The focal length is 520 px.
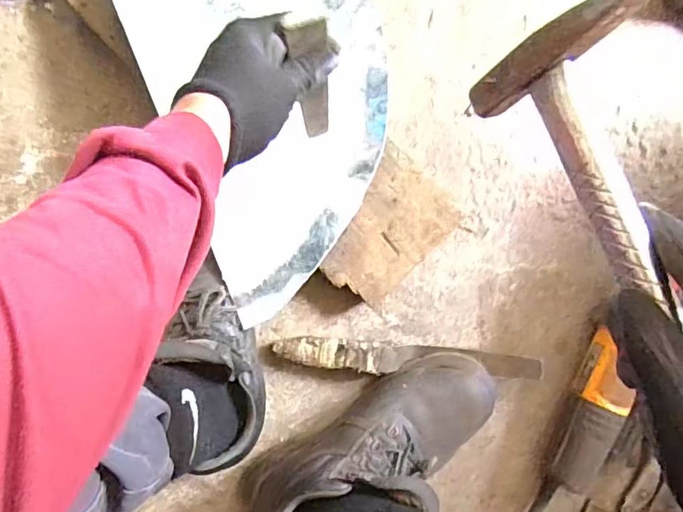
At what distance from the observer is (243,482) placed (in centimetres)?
60.7

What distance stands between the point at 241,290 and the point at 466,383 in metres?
0.259

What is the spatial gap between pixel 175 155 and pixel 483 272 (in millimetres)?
447

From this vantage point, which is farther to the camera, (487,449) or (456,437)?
(487,449)

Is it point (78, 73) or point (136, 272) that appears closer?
point (136, 272)

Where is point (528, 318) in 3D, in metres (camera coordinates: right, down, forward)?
(0.218, 0.073, 0.633)

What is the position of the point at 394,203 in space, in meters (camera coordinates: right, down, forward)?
(0.058, -0.058, 0.582)

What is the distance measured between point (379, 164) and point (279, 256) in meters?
0.154

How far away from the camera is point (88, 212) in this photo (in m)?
0.244

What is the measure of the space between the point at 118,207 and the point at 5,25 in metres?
0.478

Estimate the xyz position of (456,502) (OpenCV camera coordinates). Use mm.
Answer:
(138, 299, 643)

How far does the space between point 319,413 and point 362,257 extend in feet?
0.635

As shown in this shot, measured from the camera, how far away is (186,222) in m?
0.292

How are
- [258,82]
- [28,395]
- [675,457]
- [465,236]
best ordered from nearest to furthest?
[28,395], [675,457], [258,82], [465,236]

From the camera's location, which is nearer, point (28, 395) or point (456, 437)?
point (28, 395)

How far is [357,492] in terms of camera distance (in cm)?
47.7

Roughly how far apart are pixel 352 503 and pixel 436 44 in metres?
0.505

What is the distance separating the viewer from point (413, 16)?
2.025 ft

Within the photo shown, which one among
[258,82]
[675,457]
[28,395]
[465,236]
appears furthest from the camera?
[465,236]

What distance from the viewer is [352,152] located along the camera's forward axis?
0.549 m

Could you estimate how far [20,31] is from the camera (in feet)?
1.874

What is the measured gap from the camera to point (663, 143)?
0.664 meters

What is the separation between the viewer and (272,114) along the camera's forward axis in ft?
1.164
